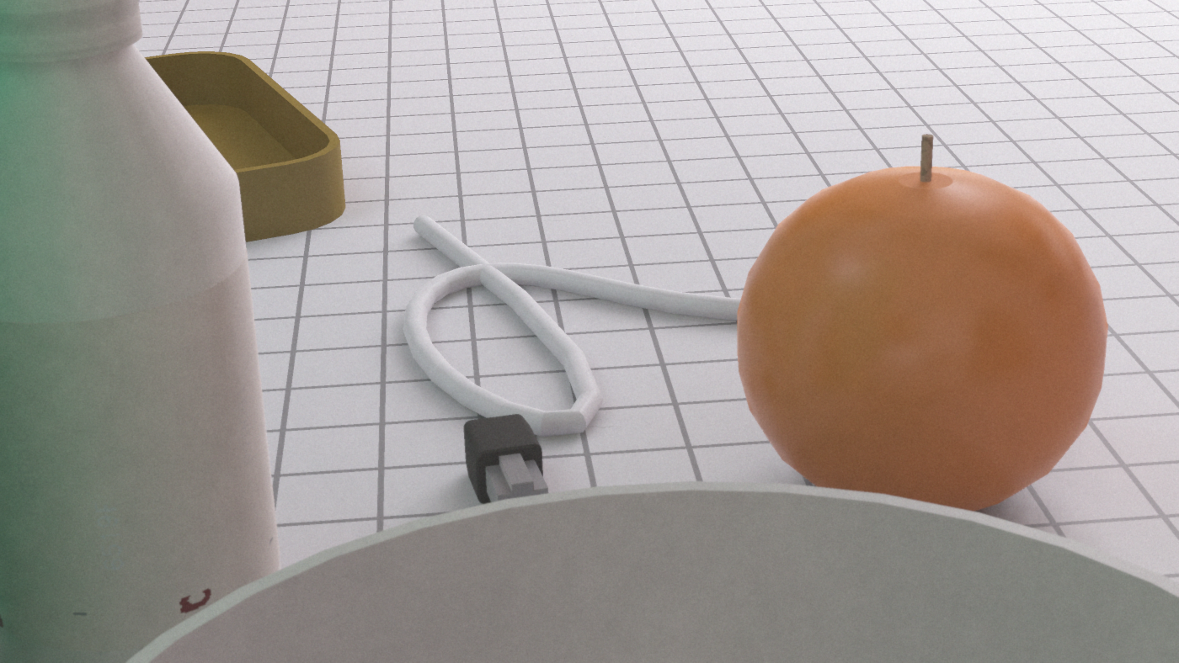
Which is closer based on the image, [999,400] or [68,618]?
[68,618]

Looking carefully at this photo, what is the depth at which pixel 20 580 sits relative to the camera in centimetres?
35.3

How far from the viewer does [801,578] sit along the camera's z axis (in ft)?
0.989

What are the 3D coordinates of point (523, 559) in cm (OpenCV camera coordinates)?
(-1.1, 3.7, 29.9)

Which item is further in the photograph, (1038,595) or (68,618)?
(68,618)

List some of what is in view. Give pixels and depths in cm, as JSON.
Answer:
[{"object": "plug", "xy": [503, 458], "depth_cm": 43.0}]

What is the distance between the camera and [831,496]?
298 millimetres

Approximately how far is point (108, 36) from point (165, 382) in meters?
0.063

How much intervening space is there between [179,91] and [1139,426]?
425 mm

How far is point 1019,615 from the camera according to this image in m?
0.287

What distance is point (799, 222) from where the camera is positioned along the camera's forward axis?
0.410 meters

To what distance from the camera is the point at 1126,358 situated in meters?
0.501

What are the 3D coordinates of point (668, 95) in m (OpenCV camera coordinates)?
(0.032, -0.095, 0.748)

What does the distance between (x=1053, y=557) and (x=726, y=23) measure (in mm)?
599

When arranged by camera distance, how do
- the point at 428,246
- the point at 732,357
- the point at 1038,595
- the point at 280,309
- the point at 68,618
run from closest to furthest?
1. the point at 1038,595
2. the point at 68,618
3. the point at 732,357
4. the point at 280,309
5. the point at 428,246

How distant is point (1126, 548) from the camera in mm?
409

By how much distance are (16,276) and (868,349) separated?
0.169 metres

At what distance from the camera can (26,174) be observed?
1.067 feet
